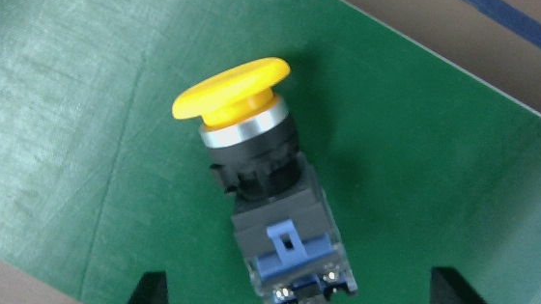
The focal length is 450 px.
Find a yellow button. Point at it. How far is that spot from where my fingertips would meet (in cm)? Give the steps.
Where the fingertips would meet: pixel (295, 280), depth ≈ 16.0 cm
Yellow button: pixel (238, 94), depth ≈ 13.8 cm
Ahead = object depth - fingertip depth = 13.8 - 16.0 = -2.2 cm
Right of the fingertips ≈ -1.9 cm
Down from the fingertips ≈ -6.5 cm
Straight-line distance = √(ahead² + right² + down²) = √((-2.2)² + (-1.9)² + (-6.5)²) = 7.1 cm
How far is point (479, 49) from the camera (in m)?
0.226
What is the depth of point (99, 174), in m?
0.172
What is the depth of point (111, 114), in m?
0.169
